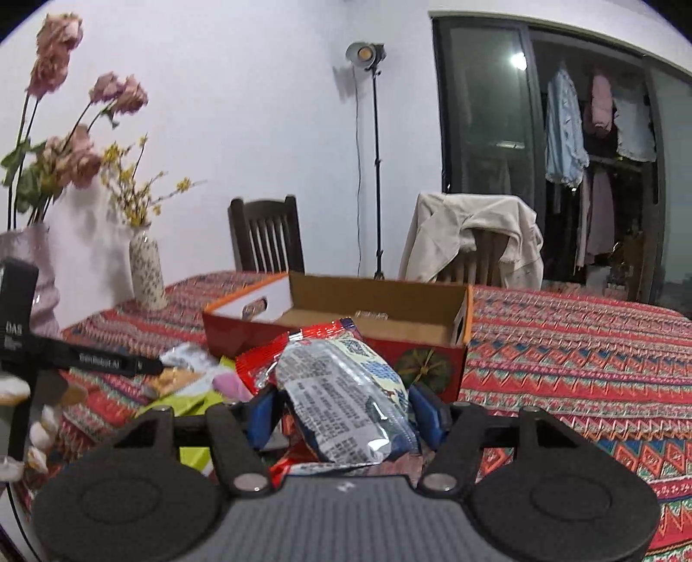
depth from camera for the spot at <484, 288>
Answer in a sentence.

Its depth is about 28.0 in.

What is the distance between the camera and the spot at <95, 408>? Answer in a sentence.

It's about 11.2 in away.

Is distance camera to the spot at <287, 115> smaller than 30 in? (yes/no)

no

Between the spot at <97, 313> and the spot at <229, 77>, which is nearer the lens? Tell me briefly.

the spot at <97, 313>

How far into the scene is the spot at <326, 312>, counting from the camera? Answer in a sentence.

The camera is 23.2 in from the spot at <326, 312>.

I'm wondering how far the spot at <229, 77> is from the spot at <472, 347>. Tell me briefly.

Just about 45.2 in.

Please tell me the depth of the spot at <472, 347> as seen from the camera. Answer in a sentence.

It's about 17.2 in away.

